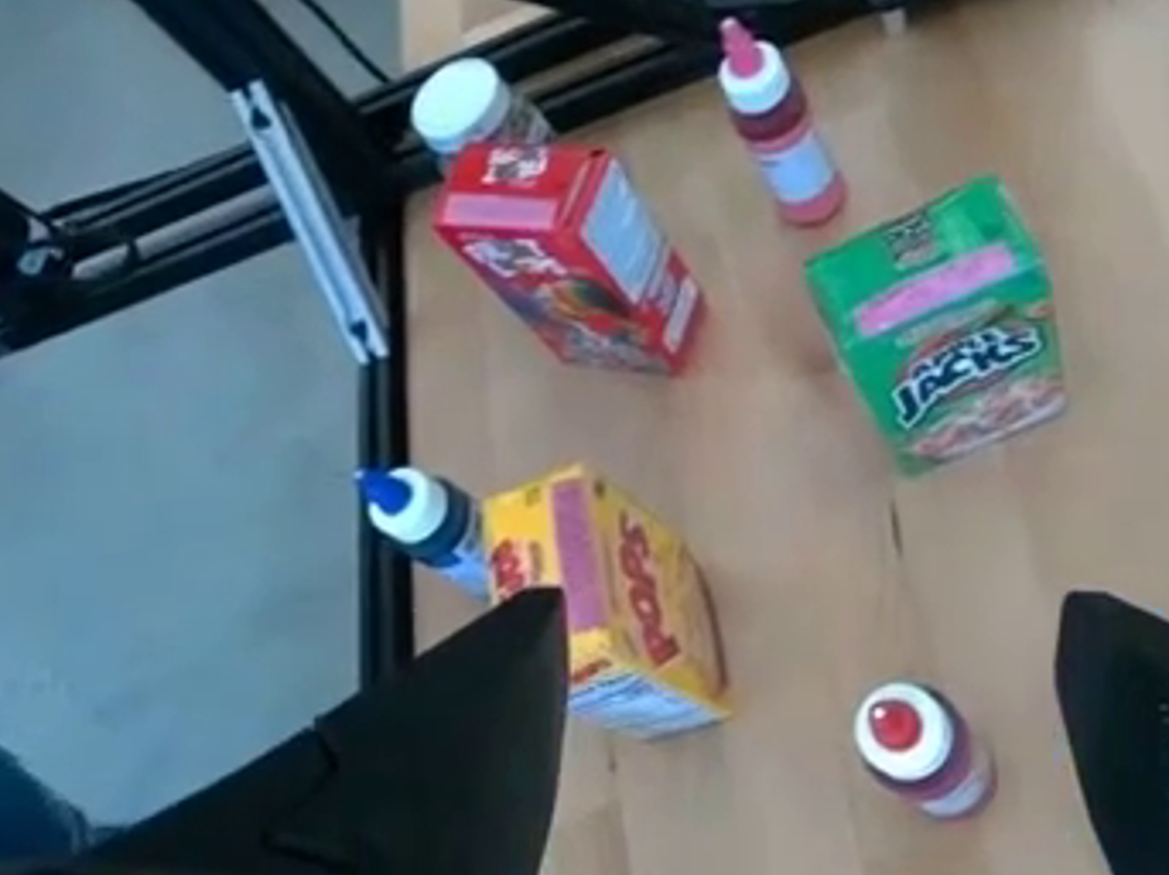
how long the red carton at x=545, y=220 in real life Roughly 13.4 centimeters.
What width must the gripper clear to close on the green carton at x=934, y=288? Roughly 7.4 centimeters.
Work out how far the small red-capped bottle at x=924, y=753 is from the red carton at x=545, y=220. Roughly 24.5 centimeters.
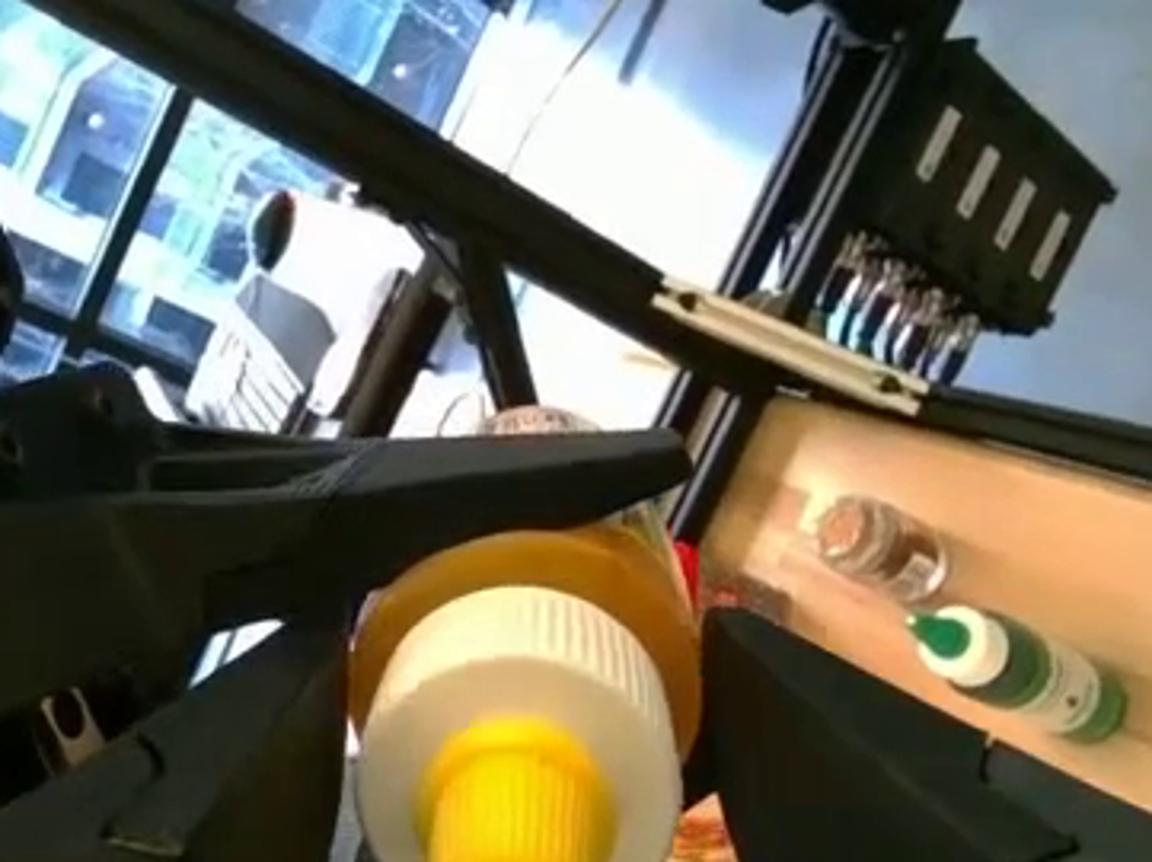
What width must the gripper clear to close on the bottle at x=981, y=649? Roughly 3.1 centimeters.
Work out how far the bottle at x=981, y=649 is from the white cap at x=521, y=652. Roughly 35.8 centimeters.
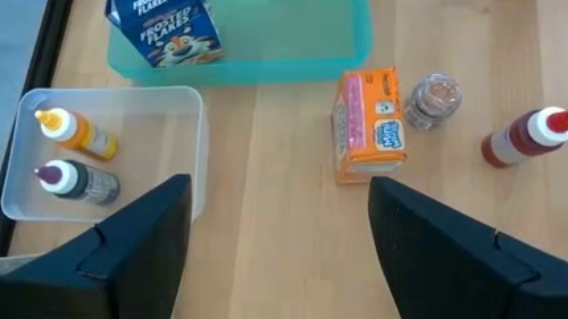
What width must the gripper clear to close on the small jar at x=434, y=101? Roughly 3.9 centimeters.
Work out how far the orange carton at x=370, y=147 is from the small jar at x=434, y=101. Roughly 11.1 centimeters.
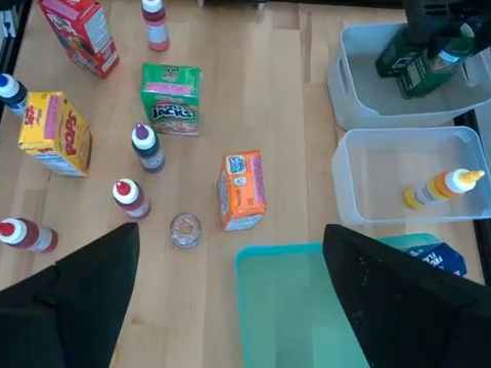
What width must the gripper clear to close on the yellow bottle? Roughly 3.3 centimeters.
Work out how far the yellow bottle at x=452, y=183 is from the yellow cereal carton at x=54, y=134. Roughly 47.2 centimeters.
